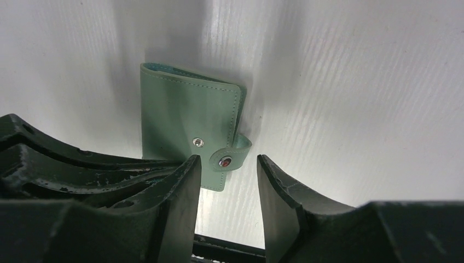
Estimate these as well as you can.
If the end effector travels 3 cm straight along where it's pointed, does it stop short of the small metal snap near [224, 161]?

No

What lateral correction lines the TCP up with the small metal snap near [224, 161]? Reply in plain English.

My estimate is 0.3 cm to the left.

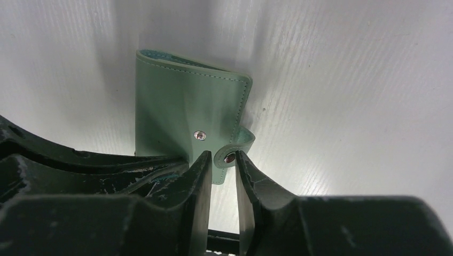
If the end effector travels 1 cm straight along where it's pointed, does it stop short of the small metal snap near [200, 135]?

Yes

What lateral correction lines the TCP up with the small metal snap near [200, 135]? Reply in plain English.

My estimate is 1.6 cm to the left.

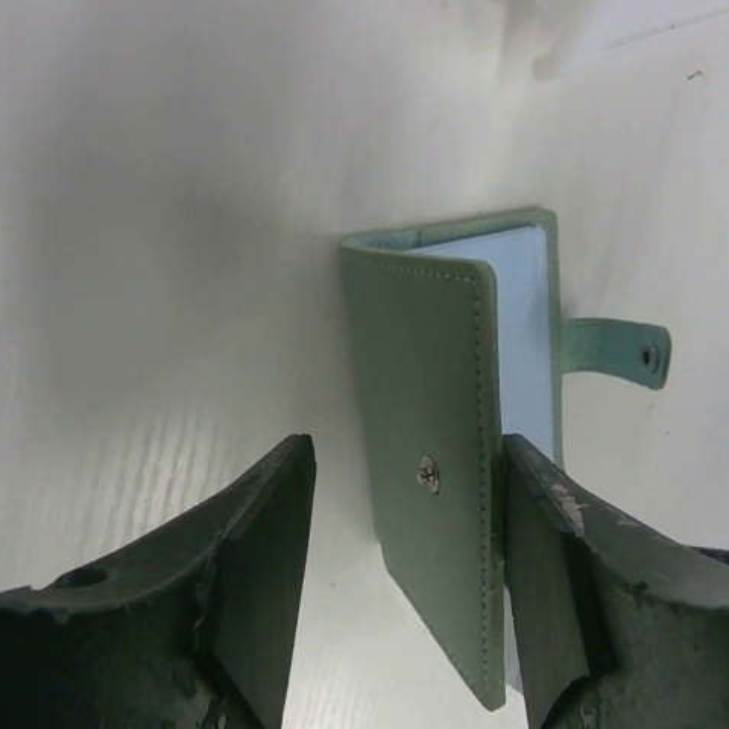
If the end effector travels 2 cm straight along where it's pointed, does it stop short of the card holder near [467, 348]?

No

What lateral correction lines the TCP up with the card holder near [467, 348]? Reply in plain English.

My estimate is 1.3 cm to the right.

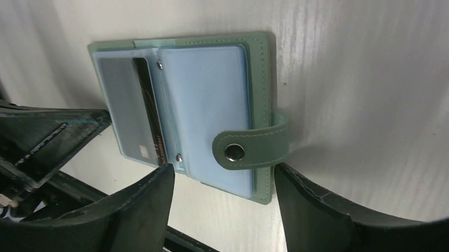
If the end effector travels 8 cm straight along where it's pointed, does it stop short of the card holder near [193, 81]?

No

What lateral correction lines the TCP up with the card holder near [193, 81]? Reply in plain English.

My estimate is 1.8 cm to the left.

